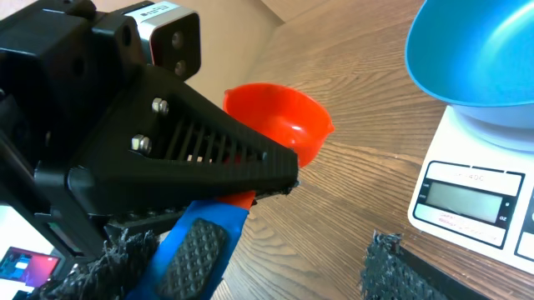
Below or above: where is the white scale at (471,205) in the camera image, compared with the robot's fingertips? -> above
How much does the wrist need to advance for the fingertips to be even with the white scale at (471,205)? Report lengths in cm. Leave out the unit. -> 10.1
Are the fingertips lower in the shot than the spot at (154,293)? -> no
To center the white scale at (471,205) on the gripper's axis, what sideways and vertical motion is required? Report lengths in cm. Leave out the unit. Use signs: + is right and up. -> [16.1, -5.6]
